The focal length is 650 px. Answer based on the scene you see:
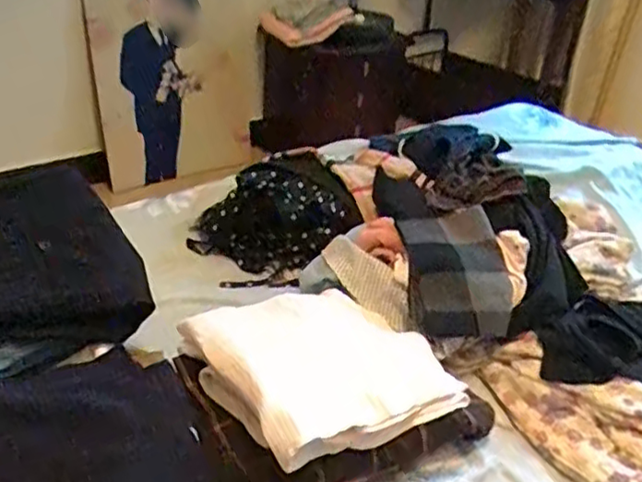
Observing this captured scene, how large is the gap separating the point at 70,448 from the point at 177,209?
630 millimetres

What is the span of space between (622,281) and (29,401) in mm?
904

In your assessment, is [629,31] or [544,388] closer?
[544,388]

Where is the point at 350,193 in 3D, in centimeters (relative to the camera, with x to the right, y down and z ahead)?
(5.5, -8.7, 119.4)

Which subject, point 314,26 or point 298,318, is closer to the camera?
point 298,318

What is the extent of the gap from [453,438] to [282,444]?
0.259 m

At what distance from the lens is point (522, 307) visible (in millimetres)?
969

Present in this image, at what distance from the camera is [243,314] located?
0.903m

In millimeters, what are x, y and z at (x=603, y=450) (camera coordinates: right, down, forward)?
(368, 272, 846)

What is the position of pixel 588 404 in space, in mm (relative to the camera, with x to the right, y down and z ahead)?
(362, 221, 880)

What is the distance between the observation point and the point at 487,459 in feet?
2.730

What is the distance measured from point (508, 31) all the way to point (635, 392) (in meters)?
2.166

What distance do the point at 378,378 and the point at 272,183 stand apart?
1.520ft

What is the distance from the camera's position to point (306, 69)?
7.706 feet

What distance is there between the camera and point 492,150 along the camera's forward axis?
54.12 inches

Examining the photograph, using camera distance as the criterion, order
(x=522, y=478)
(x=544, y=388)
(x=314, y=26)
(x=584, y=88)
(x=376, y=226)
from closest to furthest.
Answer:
(x=522, y=478) → (x=544, y=388) → (x=376, y=226) → (x=314, y=26) → (x=584, y=88)

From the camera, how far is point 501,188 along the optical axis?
1142mm

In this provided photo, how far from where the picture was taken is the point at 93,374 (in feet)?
2.588

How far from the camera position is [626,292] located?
1081 millimetres

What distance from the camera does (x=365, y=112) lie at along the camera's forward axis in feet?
8.612

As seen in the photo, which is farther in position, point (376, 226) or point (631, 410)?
point (376, 226)

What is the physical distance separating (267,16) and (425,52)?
0.821m

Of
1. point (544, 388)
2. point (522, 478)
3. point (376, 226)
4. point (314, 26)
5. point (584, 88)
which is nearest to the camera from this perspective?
point (522, 478)
